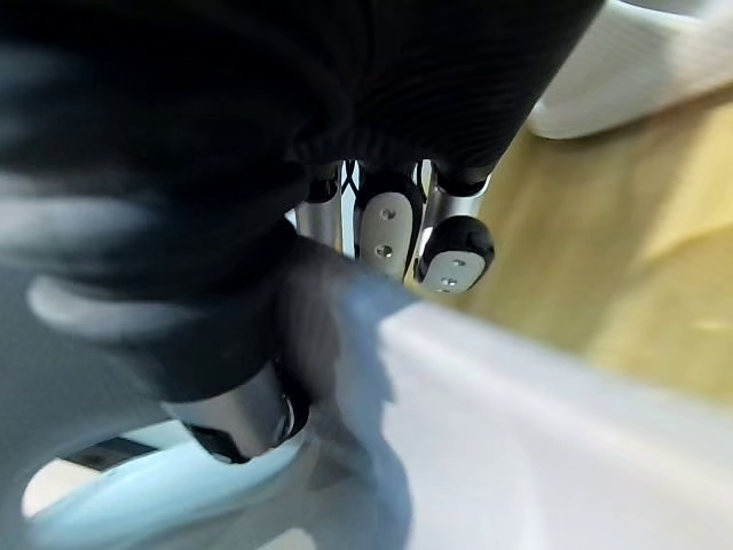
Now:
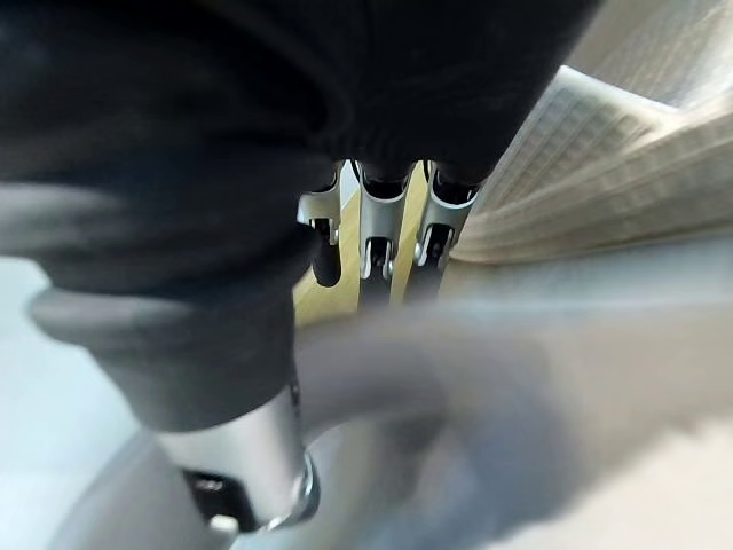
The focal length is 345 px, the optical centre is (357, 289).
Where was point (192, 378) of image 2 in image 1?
on the gripper
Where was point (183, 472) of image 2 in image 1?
on the gripper
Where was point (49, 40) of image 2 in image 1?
on the gripper
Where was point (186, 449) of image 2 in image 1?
on the gripper
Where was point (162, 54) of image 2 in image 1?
on the gripper
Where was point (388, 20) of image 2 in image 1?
on the gripper
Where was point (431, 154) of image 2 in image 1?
on the gripper
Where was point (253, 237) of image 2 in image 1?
on the gripper
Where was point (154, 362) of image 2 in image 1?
on the gripper
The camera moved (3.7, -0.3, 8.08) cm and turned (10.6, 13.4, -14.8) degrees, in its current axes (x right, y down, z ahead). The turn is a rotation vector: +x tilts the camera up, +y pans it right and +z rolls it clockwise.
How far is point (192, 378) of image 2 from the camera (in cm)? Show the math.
Match in image 1: it moves with the camera, so can't triangulate
Depth ≈ 5.5 cm
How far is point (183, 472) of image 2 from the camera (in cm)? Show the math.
Match in image 1: it moves with the camera, so can't triangulate
Depth ≈ 6.4 cm
